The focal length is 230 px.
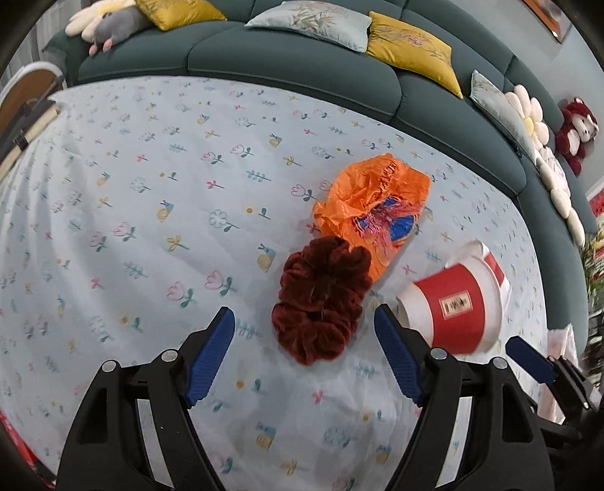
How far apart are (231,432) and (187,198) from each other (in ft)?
0.62

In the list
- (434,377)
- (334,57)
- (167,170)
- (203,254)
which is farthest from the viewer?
(334,57)

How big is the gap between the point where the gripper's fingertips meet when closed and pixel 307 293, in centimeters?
1.8

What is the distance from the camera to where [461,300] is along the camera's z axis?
13.8cm

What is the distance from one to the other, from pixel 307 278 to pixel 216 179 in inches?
4.93

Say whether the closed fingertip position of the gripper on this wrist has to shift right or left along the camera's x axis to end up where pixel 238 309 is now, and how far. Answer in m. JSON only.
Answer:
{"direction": "left", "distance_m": 0.045}

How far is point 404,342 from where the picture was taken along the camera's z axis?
0.08m

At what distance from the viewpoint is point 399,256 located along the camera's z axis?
208mm

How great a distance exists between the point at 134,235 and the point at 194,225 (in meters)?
0.06

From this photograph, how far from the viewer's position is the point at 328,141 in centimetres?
25.7

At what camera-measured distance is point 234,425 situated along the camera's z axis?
4.63 inches

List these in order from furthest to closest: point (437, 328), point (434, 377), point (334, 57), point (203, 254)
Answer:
point (334, 57) > point (203, 254) > point (437, 328) > point (434, 377)

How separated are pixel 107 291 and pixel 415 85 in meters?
0.92

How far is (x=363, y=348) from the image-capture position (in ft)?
0.54

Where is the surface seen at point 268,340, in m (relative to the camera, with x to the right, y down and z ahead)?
(-0.024, 0.066, 0.151)

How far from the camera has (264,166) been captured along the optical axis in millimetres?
216

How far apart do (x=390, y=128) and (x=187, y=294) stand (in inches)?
13.61

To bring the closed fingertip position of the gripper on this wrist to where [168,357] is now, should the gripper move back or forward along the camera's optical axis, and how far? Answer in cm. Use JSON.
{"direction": "back", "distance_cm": 6.2}

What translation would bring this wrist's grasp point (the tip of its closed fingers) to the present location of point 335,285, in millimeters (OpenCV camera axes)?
(22, -9, 21)

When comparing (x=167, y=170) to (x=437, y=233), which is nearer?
(x=167, y=170)

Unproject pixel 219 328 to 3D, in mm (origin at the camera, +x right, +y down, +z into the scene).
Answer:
(-37, 37, 95)

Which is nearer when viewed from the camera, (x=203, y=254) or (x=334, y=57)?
(x=203, y=254)

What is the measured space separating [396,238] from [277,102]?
233mm

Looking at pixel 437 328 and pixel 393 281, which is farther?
pixel 393 281

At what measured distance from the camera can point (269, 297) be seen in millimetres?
165

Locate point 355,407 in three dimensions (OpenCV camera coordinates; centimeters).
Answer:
(3.9, 12.1, 14.0)

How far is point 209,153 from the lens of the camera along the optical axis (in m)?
0.21
